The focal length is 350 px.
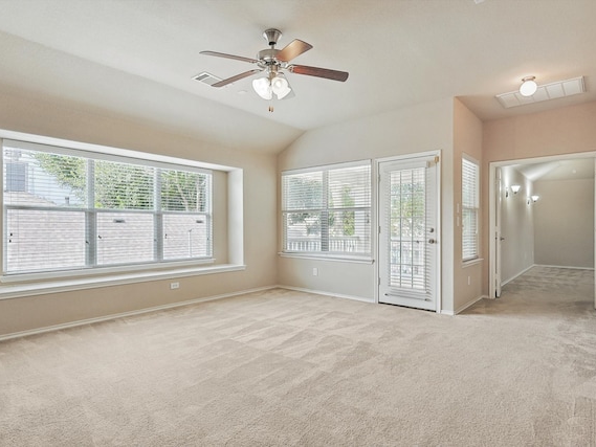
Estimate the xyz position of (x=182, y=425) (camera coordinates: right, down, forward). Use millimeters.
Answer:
(-680, 1192, 2059)

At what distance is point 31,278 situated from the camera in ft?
13.2

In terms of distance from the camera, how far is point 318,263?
19.6 ft

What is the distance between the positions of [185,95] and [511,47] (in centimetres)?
354

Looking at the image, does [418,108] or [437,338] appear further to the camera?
[418,108]

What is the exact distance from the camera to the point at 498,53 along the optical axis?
341 centimetres

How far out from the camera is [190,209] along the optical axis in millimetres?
5747

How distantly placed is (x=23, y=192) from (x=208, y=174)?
2.62 m

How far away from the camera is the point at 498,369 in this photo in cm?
288

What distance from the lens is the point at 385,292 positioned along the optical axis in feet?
17.1

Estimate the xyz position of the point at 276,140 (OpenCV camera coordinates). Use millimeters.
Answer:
(-383, -1436, 6095)

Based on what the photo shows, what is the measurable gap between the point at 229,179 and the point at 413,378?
4.56m

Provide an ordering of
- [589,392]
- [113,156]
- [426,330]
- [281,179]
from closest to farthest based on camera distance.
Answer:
[589,392] < [426,330] < [113,156] < [281,179]

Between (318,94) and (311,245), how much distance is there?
2.65 m

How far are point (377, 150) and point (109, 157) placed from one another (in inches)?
149

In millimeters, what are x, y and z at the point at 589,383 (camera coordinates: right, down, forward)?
(2133, 1175, 2619)

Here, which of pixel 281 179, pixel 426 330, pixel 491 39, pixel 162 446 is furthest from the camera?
pixel 281 179

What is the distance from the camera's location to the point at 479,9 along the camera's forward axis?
2.70 metres

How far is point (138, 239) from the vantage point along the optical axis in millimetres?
5065

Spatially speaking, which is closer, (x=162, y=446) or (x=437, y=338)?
(x=162, y=446)

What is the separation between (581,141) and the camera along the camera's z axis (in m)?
4.86

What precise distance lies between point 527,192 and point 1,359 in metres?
10.8
